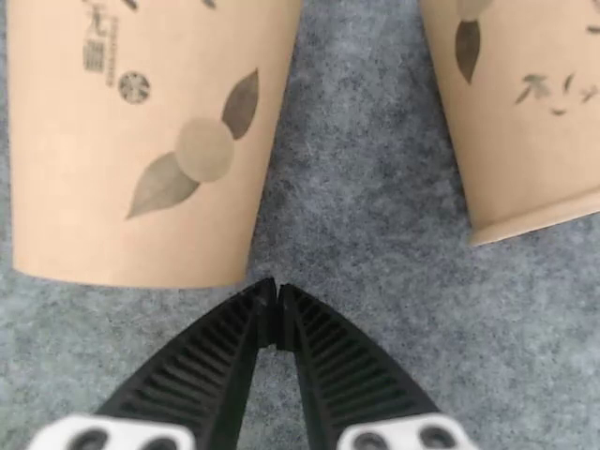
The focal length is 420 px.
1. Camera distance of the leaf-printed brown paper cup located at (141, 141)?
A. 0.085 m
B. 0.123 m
A.
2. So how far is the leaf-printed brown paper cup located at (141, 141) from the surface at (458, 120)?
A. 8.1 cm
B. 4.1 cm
A.
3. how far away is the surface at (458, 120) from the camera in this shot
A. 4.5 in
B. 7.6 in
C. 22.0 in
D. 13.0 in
A.
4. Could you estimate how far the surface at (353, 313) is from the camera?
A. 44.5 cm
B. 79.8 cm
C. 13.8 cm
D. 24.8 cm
C.
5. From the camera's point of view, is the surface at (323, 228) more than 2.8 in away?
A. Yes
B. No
A.
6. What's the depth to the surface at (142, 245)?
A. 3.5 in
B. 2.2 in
A.
